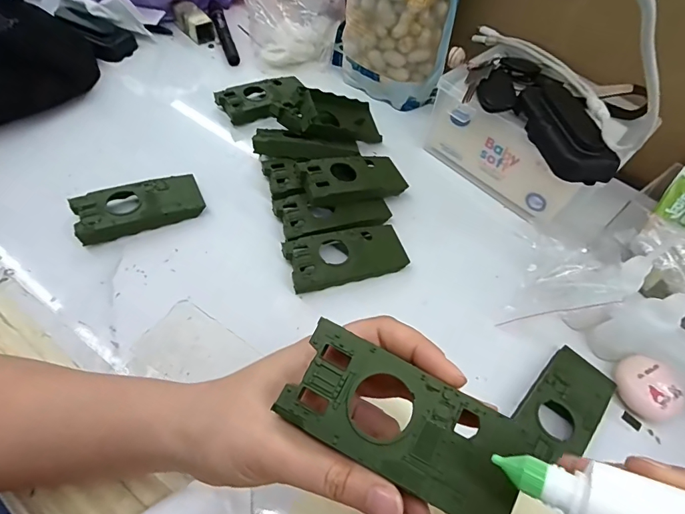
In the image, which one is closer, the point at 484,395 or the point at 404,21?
the point at 484,395

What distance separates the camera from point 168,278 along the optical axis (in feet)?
1.124

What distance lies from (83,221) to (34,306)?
77 mm

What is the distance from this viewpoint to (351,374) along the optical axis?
0.177 meters

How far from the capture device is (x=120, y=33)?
50.7 centimetres

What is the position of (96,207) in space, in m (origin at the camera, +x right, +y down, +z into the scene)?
(-0.212, -0.042, 0.355)

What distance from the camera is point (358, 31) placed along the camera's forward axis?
46.5 cm

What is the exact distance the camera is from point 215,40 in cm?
54.6

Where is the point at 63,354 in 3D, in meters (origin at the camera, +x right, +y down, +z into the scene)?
(-0.205, 0.072, 0.301)

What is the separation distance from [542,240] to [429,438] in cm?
28.1

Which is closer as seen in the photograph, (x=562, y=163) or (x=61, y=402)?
(x=61, y=402)

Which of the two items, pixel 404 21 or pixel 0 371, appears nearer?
pixel 0 371

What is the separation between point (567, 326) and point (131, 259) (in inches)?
14.82

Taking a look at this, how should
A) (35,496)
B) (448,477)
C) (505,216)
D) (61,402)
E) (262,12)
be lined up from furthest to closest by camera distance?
(262,12) > (505,216) > (35,496) > (61,402) > (448,477)

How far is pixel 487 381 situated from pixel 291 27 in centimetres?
46.8

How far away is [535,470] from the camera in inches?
5.39

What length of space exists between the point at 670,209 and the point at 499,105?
0.187 meters

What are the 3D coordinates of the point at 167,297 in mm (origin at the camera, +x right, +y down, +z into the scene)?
(-141, 33, 333)

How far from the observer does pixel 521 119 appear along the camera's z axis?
372 mm

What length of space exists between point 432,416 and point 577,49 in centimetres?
42.6

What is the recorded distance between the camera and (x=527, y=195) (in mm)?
405

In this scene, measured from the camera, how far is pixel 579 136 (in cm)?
32.6

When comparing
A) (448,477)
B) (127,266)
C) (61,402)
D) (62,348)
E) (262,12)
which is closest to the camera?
(448,477)
